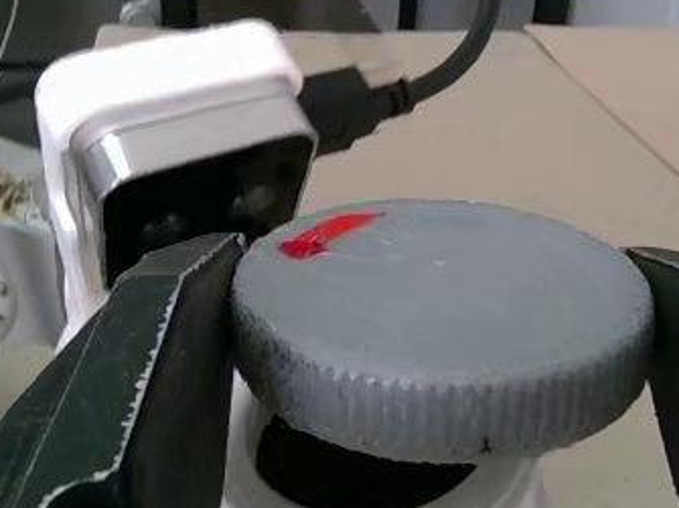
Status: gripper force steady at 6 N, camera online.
[request] From where the camera stands, is the point at (173,128) or the lid at (444,318) closer?
[reply] The lid at (444,318)
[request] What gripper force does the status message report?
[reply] 6 N
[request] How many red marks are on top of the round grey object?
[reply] There is one red mark.
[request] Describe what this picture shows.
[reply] Two dark gripper jaws are on either side of a round grey cap with a ridged edge and a red mark, above a white container with a dark opening, with a white and silver device and a black cable behind it on a beige surface.
[request] Work out how much farther the point at (238,217) lies from the camera than the point at (319,286) does.
[reply] 6.2 cm
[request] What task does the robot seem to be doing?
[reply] Twisting or lifting a lid
[request] Pick the farther one: the point at (37,201) or the point at (61,373).
[reply] The point at (37,201)
[request] What depth would a depth sensor at the camera report for the point at (436,365)?
[reply] 7.6 cm
